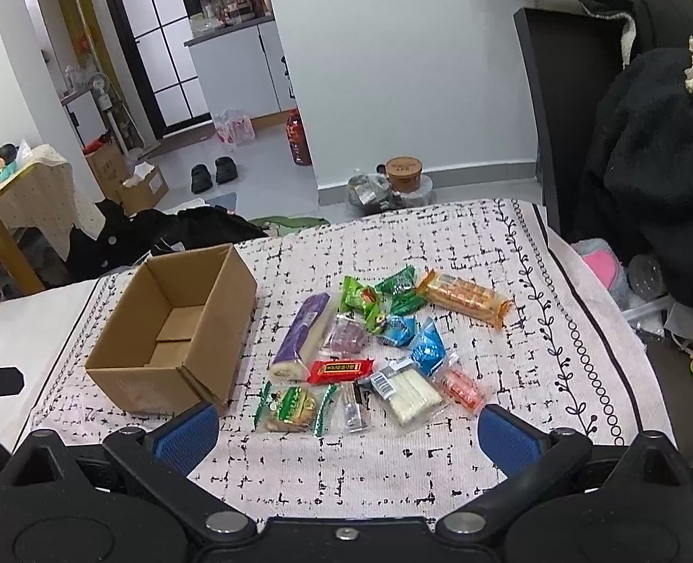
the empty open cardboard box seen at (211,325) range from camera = 43 centimeters
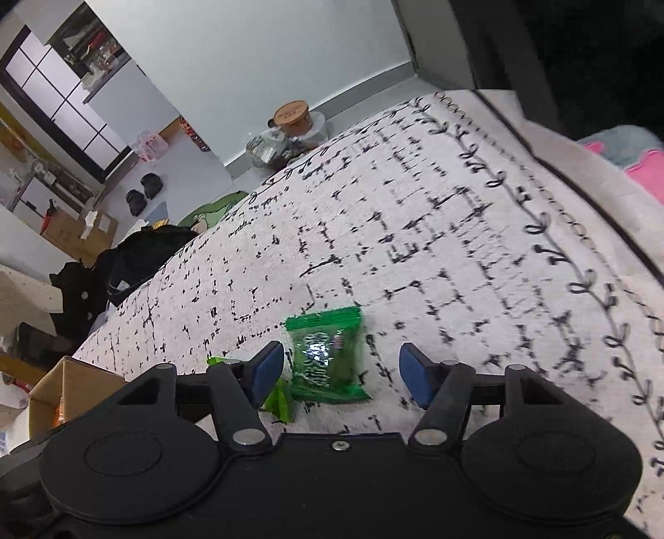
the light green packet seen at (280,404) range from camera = 18 centimeters
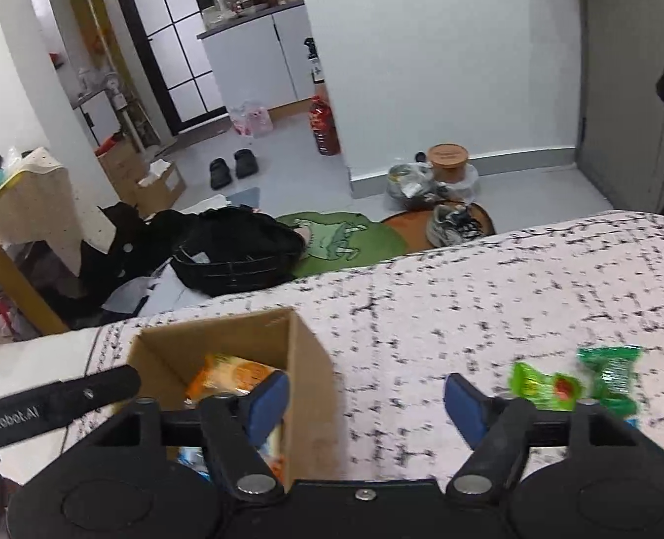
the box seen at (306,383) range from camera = 24 centimeters
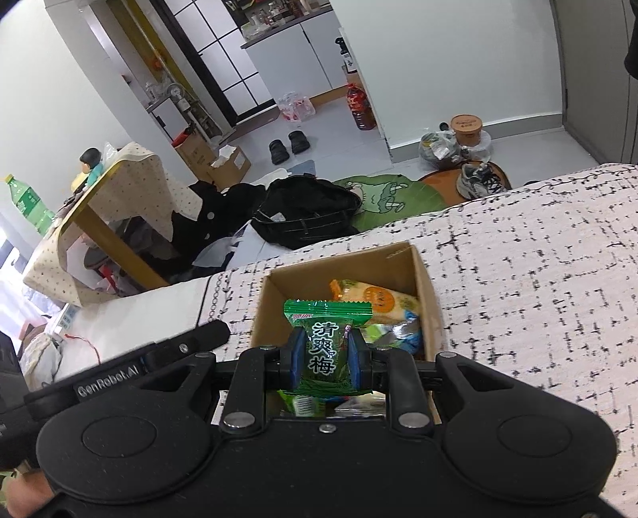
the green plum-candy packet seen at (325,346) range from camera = 13 centimeters
